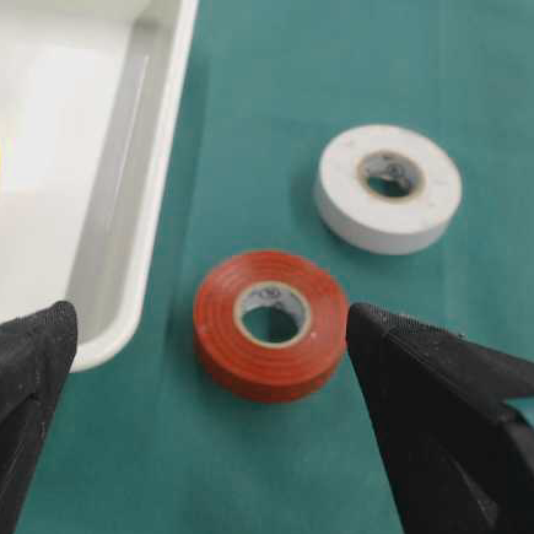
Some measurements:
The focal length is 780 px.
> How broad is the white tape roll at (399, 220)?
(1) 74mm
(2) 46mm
(1) 74mm
